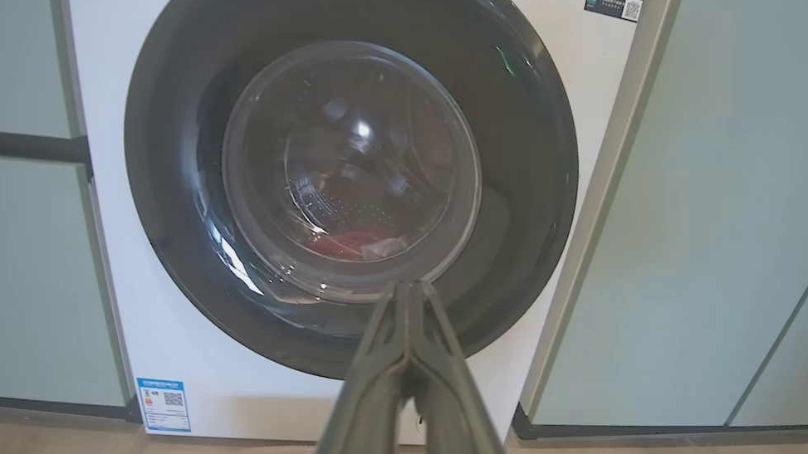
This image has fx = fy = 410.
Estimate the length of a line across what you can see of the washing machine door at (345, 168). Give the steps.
Actual size ≈ 49.2 cm
Endpoints: (128, 168), (577, 168)
Size in the image = 577 − 128 = 449 px
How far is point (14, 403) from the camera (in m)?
0.641
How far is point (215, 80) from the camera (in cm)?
43.9
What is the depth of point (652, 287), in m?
0.625
